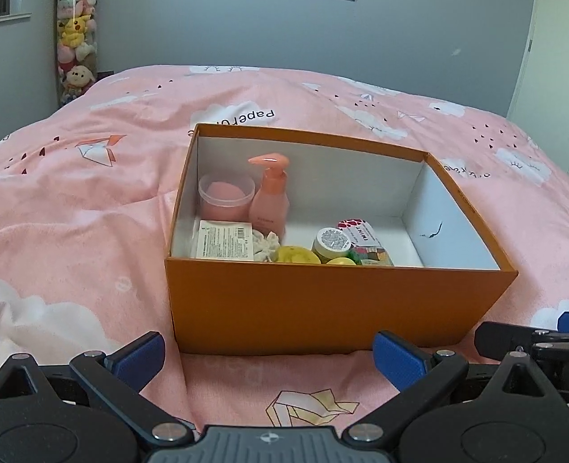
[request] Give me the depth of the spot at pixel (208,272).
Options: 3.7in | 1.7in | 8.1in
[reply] 8.1in
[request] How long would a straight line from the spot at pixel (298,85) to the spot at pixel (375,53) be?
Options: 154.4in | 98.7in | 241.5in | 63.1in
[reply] 63.1in
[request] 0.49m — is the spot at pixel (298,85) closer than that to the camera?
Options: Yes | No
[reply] No
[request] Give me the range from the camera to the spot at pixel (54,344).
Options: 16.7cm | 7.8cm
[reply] 16.7cm
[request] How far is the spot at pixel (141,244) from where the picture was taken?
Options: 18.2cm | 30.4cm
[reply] 30.4cm
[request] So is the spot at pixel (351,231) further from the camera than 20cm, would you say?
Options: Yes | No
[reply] Yes
